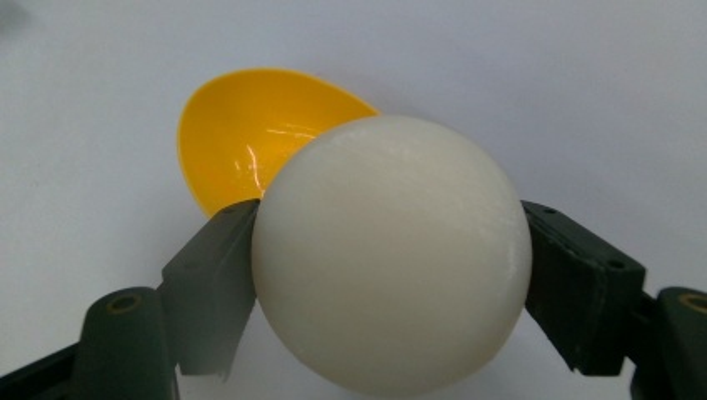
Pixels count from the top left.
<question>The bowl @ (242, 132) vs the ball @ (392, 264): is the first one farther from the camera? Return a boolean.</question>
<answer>True</answer>
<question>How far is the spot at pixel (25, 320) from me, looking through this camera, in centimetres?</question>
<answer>About 20.3 centimetres from the camera.</answer>
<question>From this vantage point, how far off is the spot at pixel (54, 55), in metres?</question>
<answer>Roughly 0.255 metres from the viewpoint.</answer>
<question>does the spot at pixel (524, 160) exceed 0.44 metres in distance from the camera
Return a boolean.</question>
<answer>False</answer>
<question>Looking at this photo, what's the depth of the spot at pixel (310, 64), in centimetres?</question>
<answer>The depth is 22.3 centimetres.</answer>
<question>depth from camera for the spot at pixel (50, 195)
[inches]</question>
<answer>8.9 inches.</answer>
